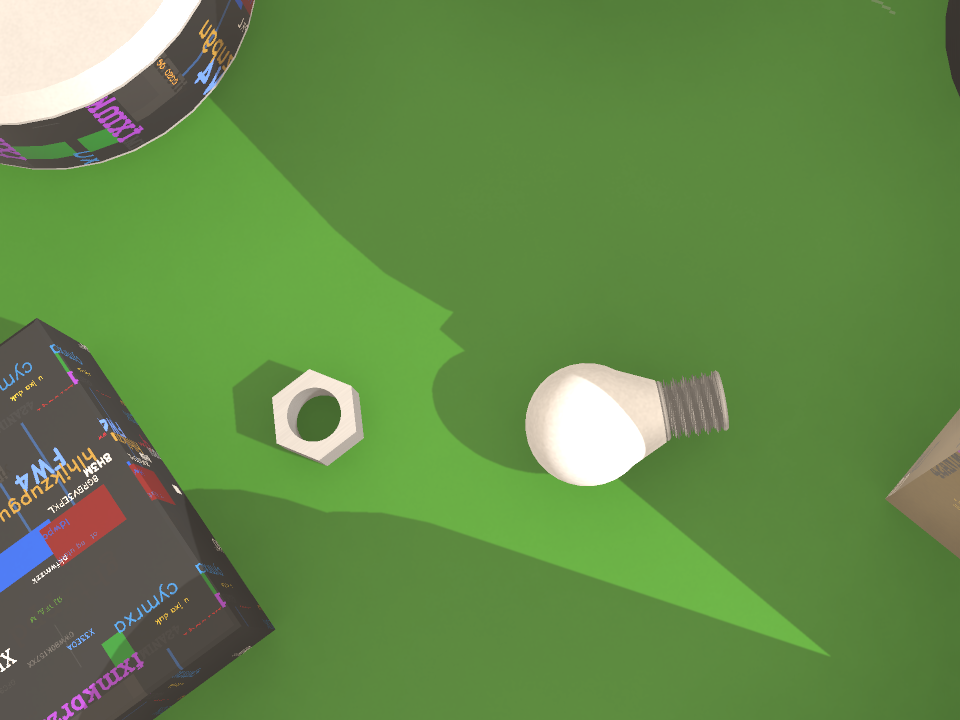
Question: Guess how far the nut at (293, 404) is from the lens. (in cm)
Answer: 29.1

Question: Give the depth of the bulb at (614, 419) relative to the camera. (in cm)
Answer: 26.8

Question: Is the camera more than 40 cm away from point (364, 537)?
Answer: No.

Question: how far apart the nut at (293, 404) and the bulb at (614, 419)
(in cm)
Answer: 6.6

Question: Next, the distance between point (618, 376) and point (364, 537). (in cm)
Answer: 6.1

